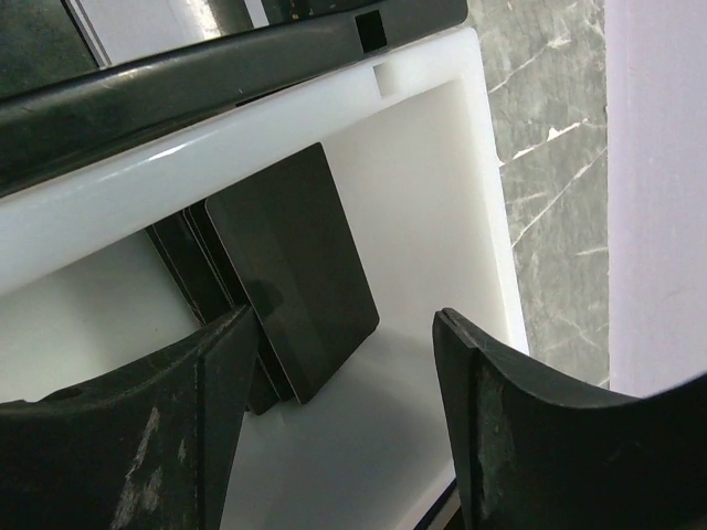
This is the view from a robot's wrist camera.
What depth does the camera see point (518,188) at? 280 mm
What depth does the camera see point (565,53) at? 293 mm
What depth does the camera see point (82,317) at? 128 mm
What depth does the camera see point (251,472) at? 152 mm
